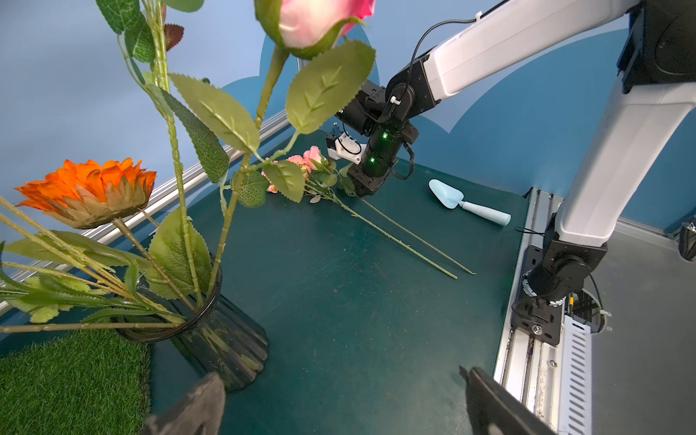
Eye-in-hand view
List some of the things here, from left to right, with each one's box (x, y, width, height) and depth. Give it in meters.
orange artificial flower: [16, 158, 140, 71], 0.194 m
dark glass vase: [117, 273, 152, 118], 0.276 m
pink rose: [255, 0, 120, 59], 0.100 m
pink rose: [303, 146, 20, 24], 0.586 m
light blue trowel: [428, 179, 83, 47], 0.585 m

